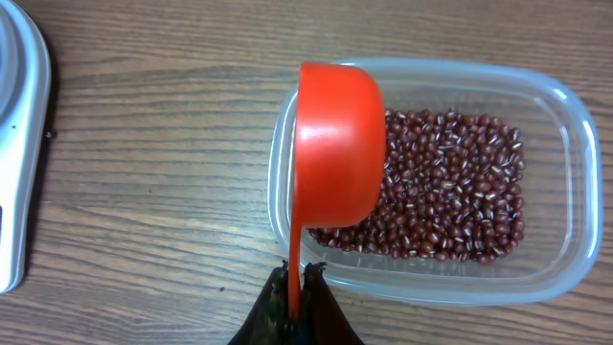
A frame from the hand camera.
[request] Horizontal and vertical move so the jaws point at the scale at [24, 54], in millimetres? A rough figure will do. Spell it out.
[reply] one hundred ninety-eight millimetres left; fifty-six millimetres up
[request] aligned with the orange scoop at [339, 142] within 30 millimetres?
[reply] no
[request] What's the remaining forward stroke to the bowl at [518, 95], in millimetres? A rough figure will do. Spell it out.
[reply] ninety-three millimetres
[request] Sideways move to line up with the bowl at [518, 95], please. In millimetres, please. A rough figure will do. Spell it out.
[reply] one hundred thirteen millimetres right
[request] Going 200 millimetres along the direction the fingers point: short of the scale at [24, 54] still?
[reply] no
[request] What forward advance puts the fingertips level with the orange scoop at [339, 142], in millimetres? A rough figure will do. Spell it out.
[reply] sixteen millimetres
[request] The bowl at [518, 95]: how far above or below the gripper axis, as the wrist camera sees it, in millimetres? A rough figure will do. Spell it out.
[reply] forty millimetres up
